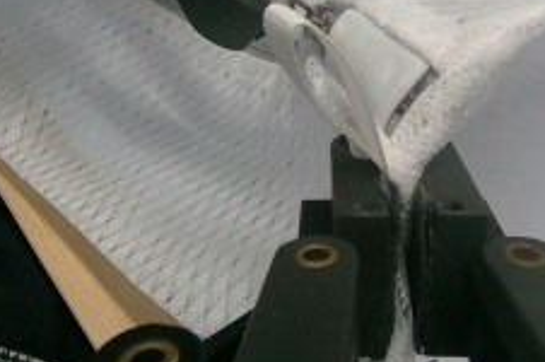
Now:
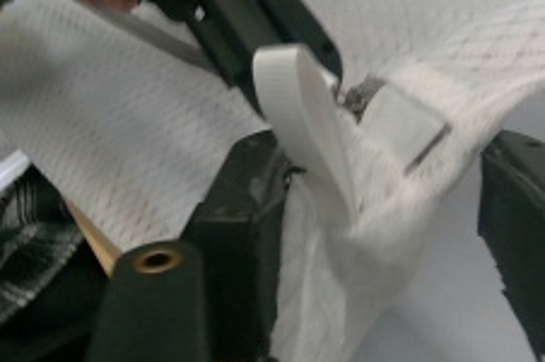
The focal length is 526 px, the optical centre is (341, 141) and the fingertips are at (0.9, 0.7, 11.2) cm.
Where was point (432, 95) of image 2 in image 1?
[412, 27]
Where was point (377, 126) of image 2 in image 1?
[347, 59]
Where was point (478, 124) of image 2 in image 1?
[471, 71]
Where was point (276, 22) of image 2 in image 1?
out of view
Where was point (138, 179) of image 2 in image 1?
[55, 110]
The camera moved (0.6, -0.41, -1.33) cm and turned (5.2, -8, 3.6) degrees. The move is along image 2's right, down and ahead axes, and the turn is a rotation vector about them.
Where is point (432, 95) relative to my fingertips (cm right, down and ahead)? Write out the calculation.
Match in image 1: (412, 27)
Lens distortion: small
Corrected for the turn = (412, 27) rotated by (-5.2, 8, -3.6) degrees = (481, 67)
Parallax in x = 481 − 432 = 49 px
Pixels from centre = 481 − 341 = 140 px
Depth = (focal length × move right − pixels from centre × move ahead) / parallax = (526 × 0.6 − 140 × (-1.33)) / 49 = (315.6 − (-186.2)) / 49 = 501.8 / 49 = 10.2 cm
Right of the camera = (x − centre x) × depth / focal length = (432 − 341) × 10.2 / 526 = 1.8 cm
Down from the camera = (y − centre y) × depth / focal length = (95 − 141) × 10.2 / 526 = -0.9 cm
Offset = (right, down, depth) − fingertips = (1.8, -0.9, 10.2) − (0.9, 0.7, 11.2) = (0.9, -1.6, -1.0) cm
Between the fingers? no
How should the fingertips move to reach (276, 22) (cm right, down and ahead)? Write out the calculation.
Match in image 1: out of view, so can't triangulate
Depth ≈ 14.4 cm
Right of the camera = (x − centre x) × depth / focal length = (276 − 341) × 14.4 / 526 = -1.8 cm
Down from the camera = (y − centre y) × depth / focal length = (22 − 141) × 14.4 / 526 = -3.3 cm
Offset = (right, down, depth) − fingertips = (-1.8, -3.3, 14.4) − (0.9, 0.7, 11.2) = (-2.7, -4.0, 3.2) cm
Between the fingers? no
